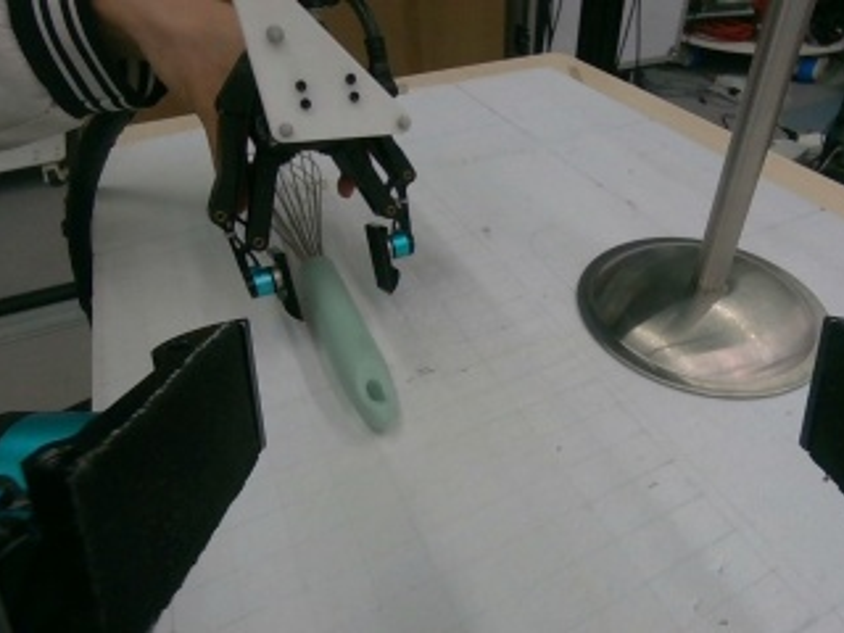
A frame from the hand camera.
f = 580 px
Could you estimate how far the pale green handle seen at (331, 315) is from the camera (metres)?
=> 0.309 metres
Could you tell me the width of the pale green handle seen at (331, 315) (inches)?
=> 0.9 inches
